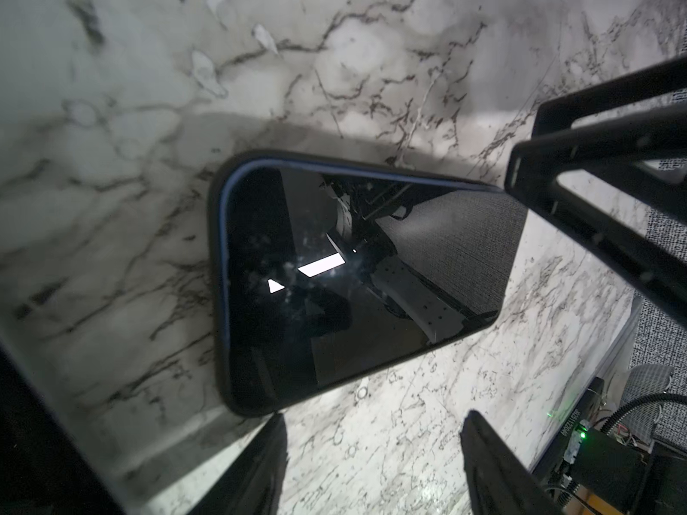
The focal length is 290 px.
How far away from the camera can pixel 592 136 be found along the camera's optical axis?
0.230 feet

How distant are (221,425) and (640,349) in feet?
2.33

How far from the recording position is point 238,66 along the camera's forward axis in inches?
3.13

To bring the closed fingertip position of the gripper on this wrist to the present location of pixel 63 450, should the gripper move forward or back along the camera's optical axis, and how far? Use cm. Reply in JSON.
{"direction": "back", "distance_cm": 2.5}

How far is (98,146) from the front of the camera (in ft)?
0.23

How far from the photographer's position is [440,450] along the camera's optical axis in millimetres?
172

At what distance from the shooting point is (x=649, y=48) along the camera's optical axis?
241 mm

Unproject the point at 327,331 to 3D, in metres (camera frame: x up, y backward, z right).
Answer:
(-0.023, -0.096, -0.005)

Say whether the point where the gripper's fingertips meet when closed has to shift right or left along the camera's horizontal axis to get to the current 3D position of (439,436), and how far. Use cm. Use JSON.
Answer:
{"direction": "right", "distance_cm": 5.0}

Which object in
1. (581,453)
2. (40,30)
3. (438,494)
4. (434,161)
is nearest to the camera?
(40,30)

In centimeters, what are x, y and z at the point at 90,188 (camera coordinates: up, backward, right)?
(1.4, -7.0, -5.5)

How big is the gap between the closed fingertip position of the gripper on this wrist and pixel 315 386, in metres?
0.02

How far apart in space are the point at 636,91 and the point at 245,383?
0.545 feet

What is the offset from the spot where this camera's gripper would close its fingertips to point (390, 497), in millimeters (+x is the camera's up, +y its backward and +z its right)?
(-70, -60, 17)

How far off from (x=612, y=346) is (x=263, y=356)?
536mm

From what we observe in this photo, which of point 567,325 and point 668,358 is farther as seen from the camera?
point 668,358

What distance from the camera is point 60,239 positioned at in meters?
0.07

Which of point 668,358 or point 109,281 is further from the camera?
point 668,358

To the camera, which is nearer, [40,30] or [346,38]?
[40,30]

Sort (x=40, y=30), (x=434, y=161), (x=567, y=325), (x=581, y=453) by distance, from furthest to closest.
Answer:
(x=581, y=453) → (x=567, y=325) → (x=434, y=161) → (x=40, y=30)

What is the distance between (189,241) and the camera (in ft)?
0.27

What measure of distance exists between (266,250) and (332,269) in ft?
0.07

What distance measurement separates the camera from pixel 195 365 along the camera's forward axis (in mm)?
88

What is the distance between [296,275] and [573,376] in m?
0.37

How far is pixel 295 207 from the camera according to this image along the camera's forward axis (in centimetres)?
8.0

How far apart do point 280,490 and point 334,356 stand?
0.142 ft

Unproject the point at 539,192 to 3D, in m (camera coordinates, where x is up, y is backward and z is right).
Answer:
(0.019, -0.085, 0.062)
